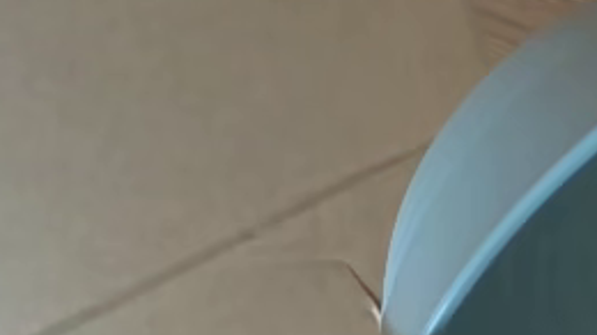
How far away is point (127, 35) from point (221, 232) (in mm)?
118

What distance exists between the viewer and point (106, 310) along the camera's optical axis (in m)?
0.402

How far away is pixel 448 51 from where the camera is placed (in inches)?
15.97

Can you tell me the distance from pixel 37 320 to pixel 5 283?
0.027 meters

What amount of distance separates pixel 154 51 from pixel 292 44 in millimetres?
67

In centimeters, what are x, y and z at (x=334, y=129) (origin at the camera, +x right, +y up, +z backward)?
(2.0, 2.1, -40.3)

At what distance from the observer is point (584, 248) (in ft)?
0.405

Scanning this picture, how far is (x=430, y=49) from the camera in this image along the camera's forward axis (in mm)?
401

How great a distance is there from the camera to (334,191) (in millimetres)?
420

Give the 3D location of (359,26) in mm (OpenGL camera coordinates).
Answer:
(32, 73, -381)

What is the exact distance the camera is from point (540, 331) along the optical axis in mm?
127

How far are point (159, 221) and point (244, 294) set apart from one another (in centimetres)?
7.1

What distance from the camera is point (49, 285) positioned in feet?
1.261

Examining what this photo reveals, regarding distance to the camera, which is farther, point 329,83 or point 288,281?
point 288,281

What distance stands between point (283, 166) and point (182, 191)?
0.177 ft

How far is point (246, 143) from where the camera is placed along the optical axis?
1.274ft

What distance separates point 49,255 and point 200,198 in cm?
7.6

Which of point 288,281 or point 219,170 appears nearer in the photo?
point 219,170

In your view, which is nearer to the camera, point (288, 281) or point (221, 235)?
point (221, 235)

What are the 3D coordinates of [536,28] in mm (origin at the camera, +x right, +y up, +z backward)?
(115, 67, -346)

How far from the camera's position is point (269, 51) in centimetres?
37.1
